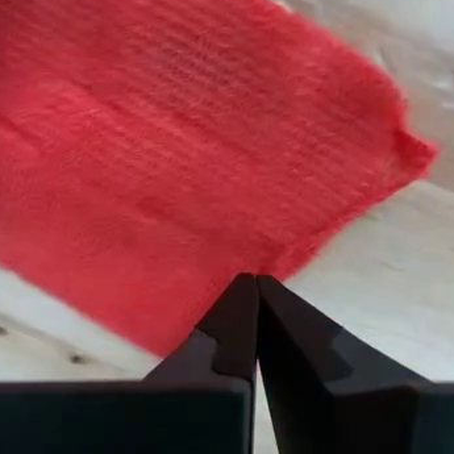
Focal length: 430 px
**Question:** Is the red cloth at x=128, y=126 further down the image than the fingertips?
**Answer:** No.

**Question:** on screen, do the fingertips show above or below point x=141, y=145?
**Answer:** In the image, the fingertips are below point x=141, y=145.

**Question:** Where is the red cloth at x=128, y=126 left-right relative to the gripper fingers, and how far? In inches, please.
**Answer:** It's 1.3 inches to the left.

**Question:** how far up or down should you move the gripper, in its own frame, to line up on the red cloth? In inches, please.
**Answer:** About 1.6 inches up.

